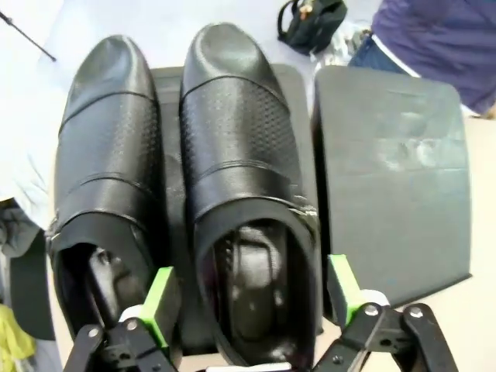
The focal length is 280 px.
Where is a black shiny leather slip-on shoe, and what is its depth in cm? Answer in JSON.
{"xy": [257, 309], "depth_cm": 19.9}
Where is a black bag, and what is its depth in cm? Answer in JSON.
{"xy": [318, 18], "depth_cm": 127.3}
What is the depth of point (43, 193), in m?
0.63
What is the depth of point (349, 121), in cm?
24.6
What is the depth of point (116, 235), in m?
0.13
